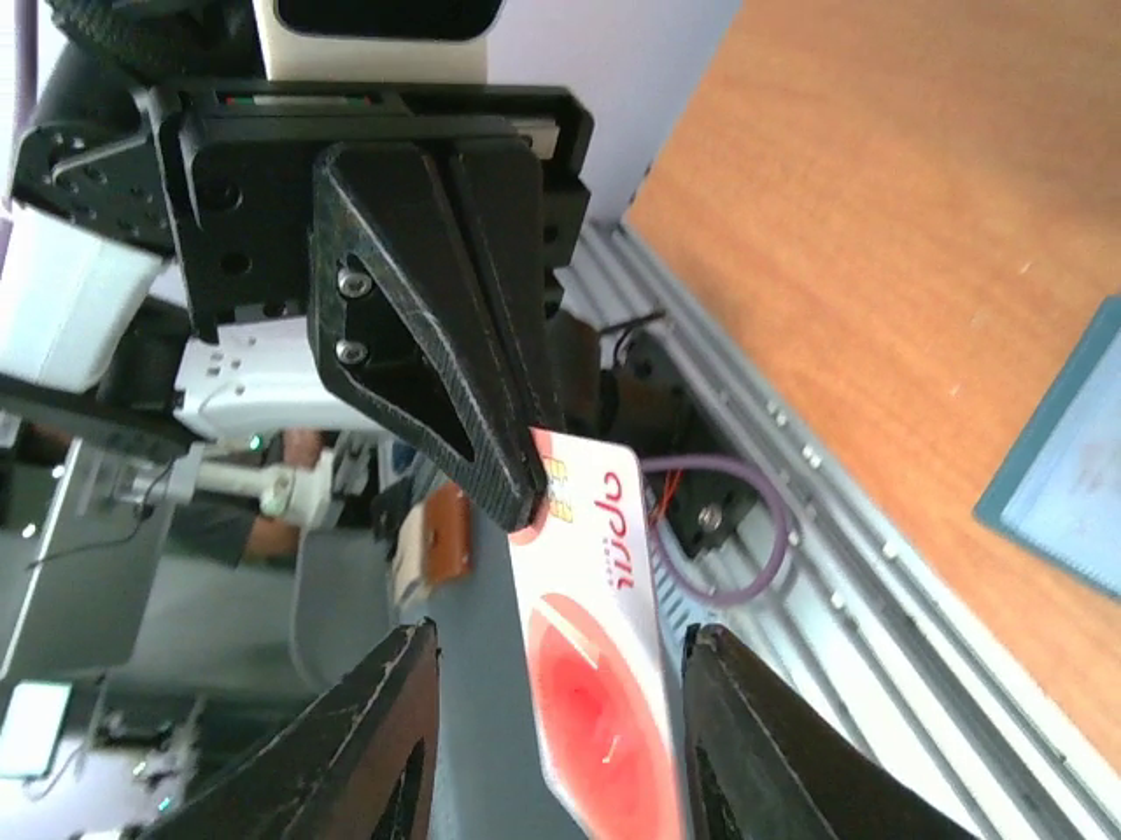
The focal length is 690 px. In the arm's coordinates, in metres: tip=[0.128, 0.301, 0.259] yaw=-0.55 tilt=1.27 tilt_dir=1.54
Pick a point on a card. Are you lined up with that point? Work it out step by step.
Card: at (582, 559)
Spot straight below the gripper: (646, 669)
Offset right in the picture ~ -0.008 m
Offset up in the picture ~ 0.019 m
Picture right, in the arm's axes = (cos(yaw), sin(yaw)) = (cos(-0.55), sin(-0.55)) = (0.853, -0.523)
Picture up, in the arm's axes = (-sin(yaw), cos(yaw)) = (0.523, 0.853)
Move = offset right * picture right + offset up * picture up = -0.008 * (0.853, -0.523) + 0.019 * (0.523, 0.853) = (0.003, 0.020) m
Target = tip + move = (0.128, 0.301) + (0.003, 0.020) = (0.131, 0.321) m
Distance to move = sqrt(0.003**2 + 0.020**2) = 0.02022 m
Lined up (within 0.02 m)? 0.02022 >= 0.02, so no
